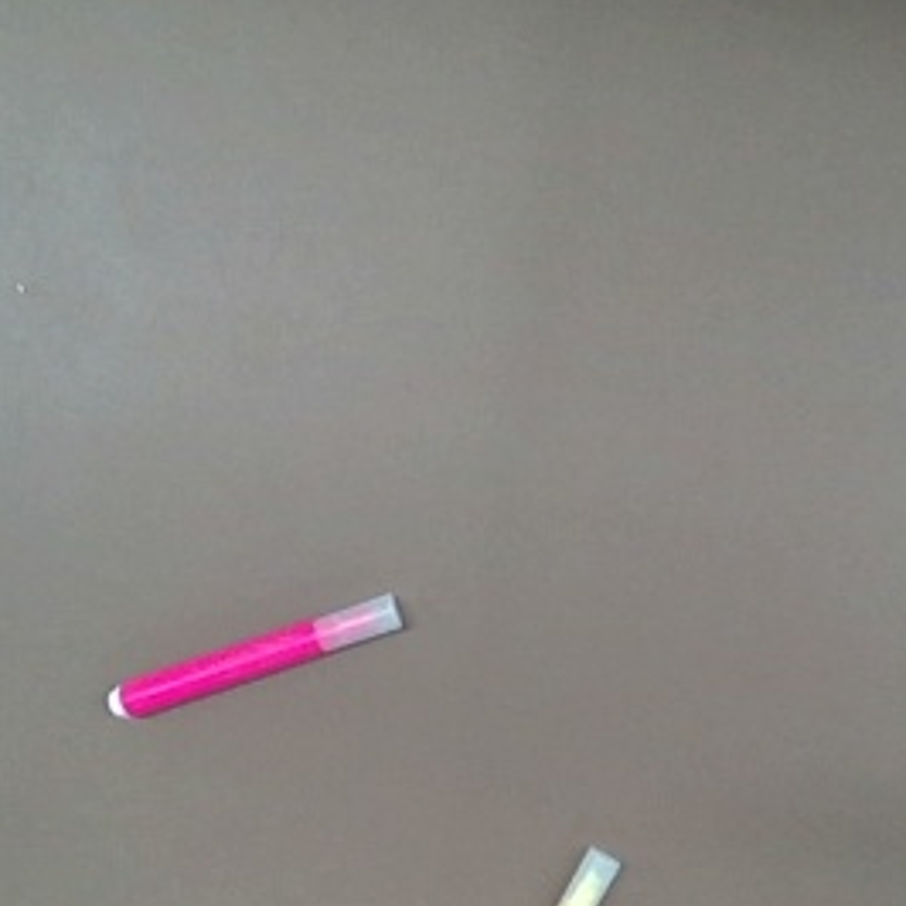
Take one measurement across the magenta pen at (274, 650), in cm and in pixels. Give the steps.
Physical size: about 13.4 cm
Edges: (110, 707), (397, 609)
Apparent size = sqrt((397 - 110)^2 + (707 - 609)^2) = 303 px
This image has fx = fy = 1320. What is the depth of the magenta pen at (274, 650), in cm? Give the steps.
Depth = focal length * physical size / apparent size = 1320 * 13.4 / 303 = 58.4 cm
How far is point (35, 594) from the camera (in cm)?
58.3
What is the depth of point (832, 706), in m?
0.571
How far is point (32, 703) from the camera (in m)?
0.587
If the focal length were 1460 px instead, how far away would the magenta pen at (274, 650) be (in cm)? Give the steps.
Depth = focal length * physical size / apparent size = 1460 * 13.4 / 303 = 64.6 cm
